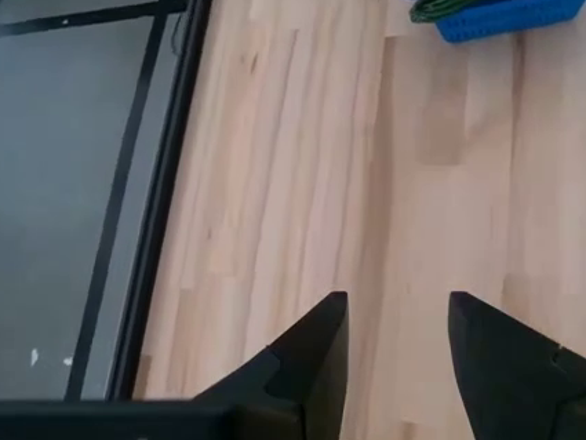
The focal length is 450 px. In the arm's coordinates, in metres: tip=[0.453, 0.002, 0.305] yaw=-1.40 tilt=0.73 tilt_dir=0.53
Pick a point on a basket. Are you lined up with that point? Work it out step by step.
Basket: pixel (539, 10)
Spot straight below the gripper: (483, 366)
Gap right in the picture ≈ 0.083 m
Gap up in the picture ≈ 0.309 m
Picture right, in the arm's axes = (cos(yaw), sin(yaw)) = (cos(-1.40), sin(-1.40)) = (0.170, -0.985)
Picture up, in the arm's axes = (-sin(yaw), cos(yaw)) = (0.985, 0.170)
Move = gap right × picture right + gap up × picture up = 0.083 × (0.170, -0.985) + 0.309 × (0.985, 0.170) = (0.318, -0.029) m
New position = tip + move = (0.453, 0.002) + (0.318, -0.029) = (0.771, -0.027) m
Length of the move = √(0.318² + (-0.029)²) = 0.319 m
Lined up (within 0.02 m)? 0.319 ≥ 0.02, so no
